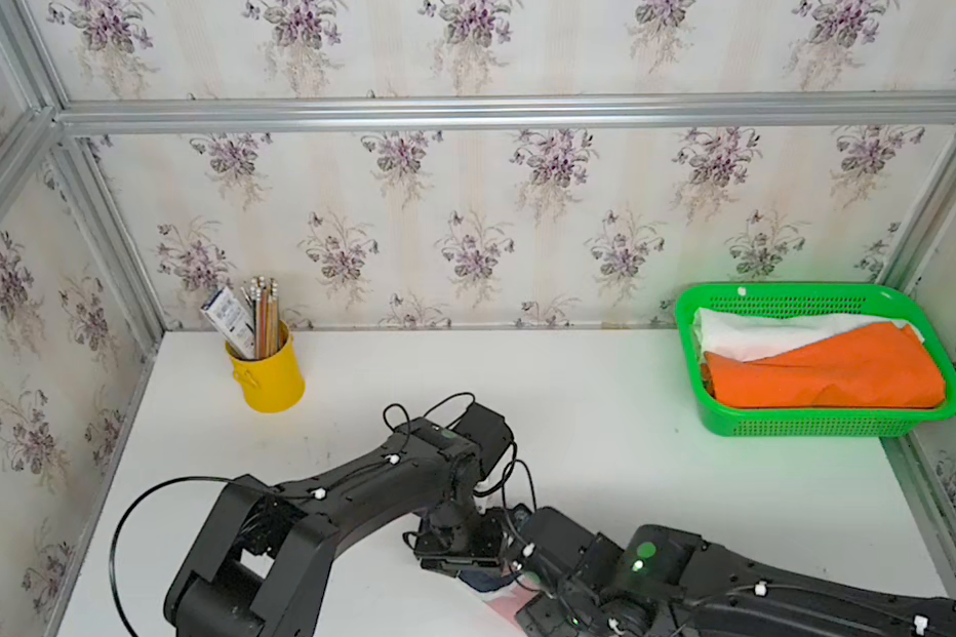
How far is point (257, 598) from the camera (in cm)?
51.2
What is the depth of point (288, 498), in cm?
54.7
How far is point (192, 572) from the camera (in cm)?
53.2
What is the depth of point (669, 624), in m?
0.541
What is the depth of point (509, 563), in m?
0.633
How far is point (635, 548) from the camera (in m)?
0.596
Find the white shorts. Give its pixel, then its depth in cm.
(745, 340), 112.4 cm
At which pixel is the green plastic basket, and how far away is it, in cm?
(731, 421), 103.8 cm
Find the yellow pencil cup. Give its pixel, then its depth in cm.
(274, 384), 106.2 cm
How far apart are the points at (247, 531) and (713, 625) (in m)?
0.341
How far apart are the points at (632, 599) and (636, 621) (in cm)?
1.6
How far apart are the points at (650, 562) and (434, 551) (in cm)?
33.4
